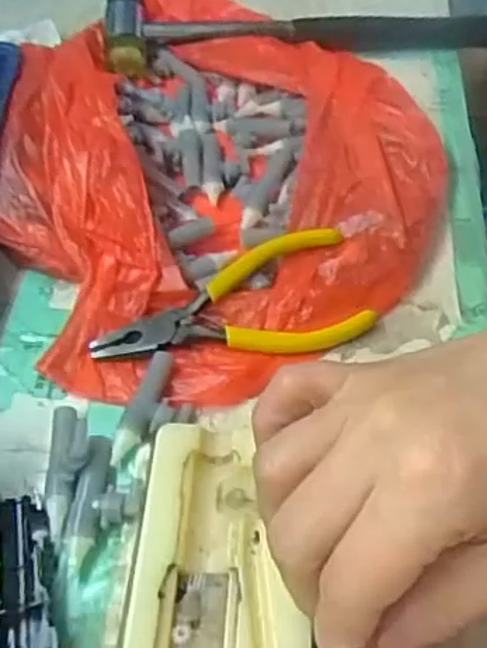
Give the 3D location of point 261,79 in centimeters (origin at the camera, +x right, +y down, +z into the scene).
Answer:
(1.0, -13.0, 40.7)

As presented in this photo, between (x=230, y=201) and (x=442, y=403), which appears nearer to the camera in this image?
(x=442, y=403)

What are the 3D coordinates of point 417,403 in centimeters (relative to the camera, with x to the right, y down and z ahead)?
(4.5, 2.1, 20.3)

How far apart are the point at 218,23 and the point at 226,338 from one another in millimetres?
211

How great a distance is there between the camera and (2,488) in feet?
0.938

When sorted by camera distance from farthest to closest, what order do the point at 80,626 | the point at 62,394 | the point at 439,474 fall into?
1. the point at 62,394
2. the point at 80,626
3. the point at 439,474

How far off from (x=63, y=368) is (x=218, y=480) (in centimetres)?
8.4

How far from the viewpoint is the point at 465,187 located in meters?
0.376

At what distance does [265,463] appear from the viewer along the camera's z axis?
219 millimetres

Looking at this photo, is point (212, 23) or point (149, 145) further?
point (212, 23)

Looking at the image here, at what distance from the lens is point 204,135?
1.297ft

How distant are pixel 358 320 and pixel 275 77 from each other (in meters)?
0.156

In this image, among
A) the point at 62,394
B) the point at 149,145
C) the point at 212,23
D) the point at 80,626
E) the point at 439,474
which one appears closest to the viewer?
the point at 439,474

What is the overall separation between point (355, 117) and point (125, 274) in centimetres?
13.8

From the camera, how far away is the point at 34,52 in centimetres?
39.0

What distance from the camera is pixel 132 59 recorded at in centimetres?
42.0

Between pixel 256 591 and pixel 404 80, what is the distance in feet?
0.978

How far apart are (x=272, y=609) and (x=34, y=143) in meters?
0.220

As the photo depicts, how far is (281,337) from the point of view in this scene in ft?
1.041

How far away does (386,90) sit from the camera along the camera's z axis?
39.0 centimetres

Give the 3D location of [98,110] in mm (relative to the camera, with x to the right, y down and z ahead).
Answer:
(-65, -96, 347)

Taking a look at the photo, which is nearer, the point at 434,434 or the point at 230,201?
the point at 434,434

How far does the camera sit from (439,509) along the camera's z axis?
18.7 centimetres
